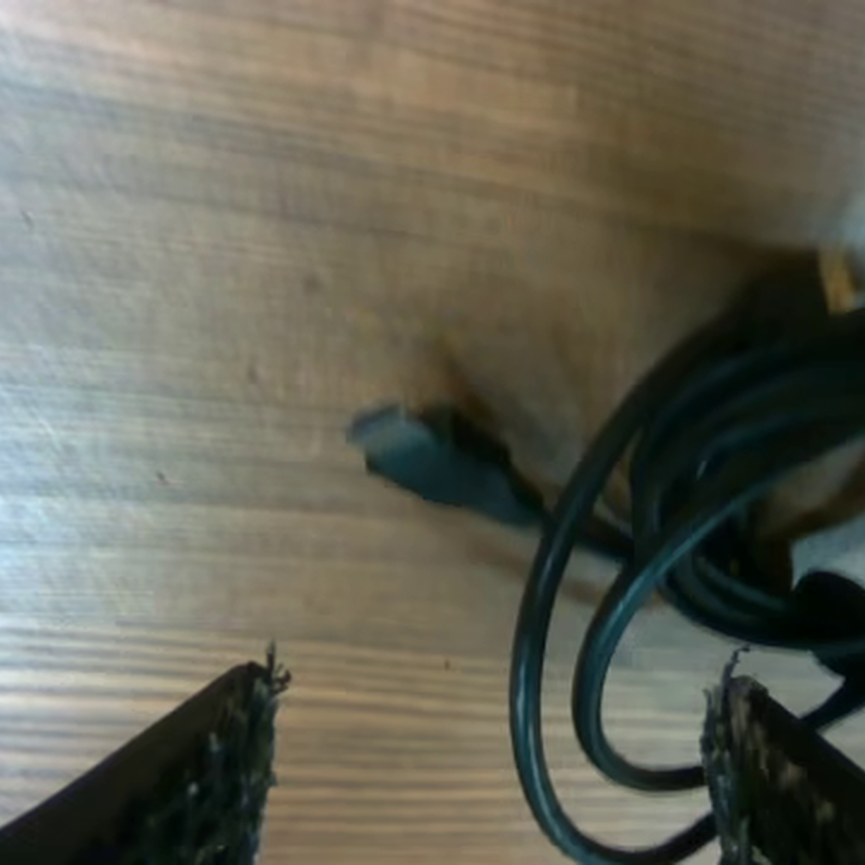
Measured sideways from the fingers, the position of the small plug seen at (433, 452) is 1.3 cm to the left.
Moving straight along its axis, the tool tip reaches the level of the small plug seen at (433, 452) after 7.3 cm.
